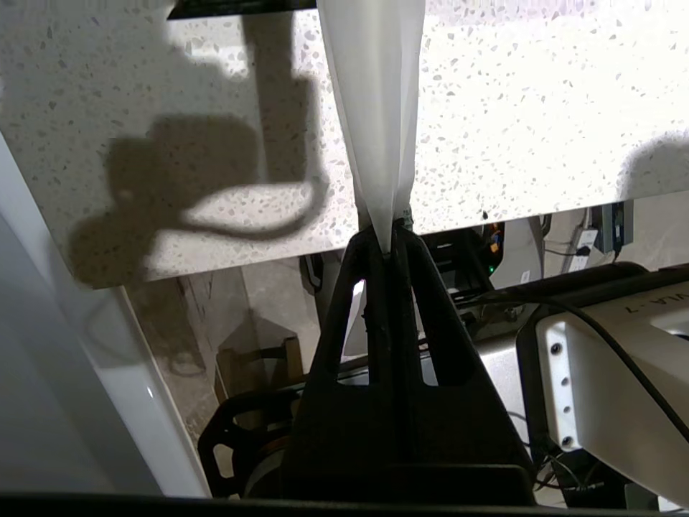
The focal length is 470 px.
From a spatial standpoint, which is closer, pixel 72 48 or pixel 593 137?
pixel 72 48

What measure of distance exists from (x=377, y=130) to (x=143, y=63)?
0.593 feet

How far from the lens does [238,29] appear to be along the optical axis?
0.809ft

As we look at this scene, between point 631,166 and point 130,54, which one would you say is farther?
point 631,166

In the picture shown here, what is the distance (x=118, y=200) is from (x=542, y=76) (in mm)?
256

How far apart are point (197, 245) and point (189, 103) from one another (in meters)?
0.082

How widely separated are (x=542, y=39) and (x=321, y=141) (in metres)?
0.140

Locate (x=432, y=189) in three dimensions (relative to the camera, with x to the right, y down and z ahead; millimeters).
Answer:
(54, -43, 288)

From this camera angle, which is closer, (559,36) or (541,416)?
(559,36)

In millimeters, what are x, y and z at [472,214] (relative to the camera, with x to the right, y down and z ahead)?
(83, -28, 302)

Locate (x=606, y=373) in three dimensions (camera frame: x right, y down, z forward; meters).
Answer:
(0.208, 0.092, 0.366)

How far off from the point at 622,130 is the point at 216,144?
0.249 metres

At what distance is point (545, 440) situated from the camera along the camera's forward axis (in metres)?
0.437

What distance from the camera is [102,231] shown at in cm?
26.7

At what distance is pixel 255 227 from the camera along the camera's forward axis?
28.1 cm

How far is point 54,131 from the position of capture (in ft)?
0.806

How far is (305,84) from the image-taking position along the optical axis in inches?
10.34

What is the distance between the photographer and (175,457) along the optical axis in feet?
2.209

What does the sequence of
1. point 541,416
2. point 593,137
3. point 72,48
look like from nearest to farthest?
point 72,48 → point 593,137 → point 541,416

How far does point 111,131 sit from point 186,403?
550 mm

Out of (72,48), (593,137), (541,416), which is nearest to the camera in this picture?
(72,48)

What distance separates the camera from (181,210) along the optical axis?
27.3cm

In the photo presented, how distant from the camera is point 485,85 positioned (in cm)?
26.9
